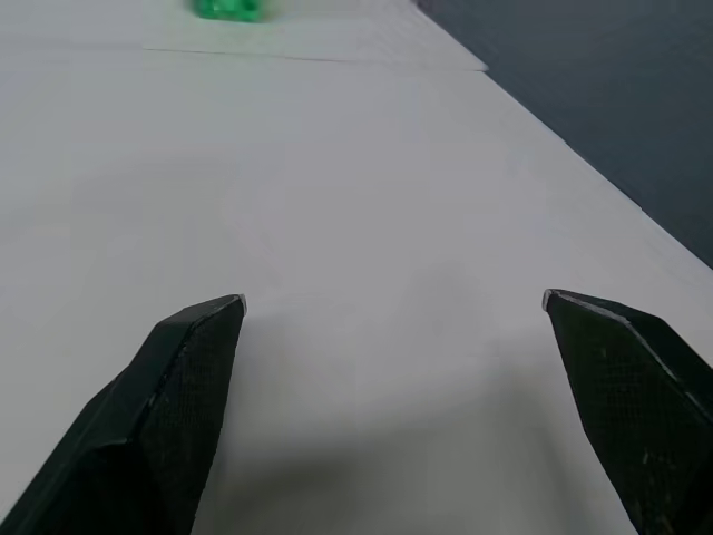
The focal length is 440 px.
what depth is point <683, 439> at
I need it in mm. The camera is 60 millimeters from point <683, 439>.
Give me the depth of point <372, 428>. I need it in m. 0.103 meters.
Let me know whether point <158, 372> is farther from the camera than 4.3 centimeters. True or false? True
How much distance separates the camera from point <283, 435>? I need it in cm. Somewhere near 9.6 centimeters.
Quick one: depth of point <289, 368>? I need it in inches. Looks like 4.2 inches.
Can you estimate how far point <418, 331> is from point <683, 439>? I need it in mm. Straight line: 70 millimeters.
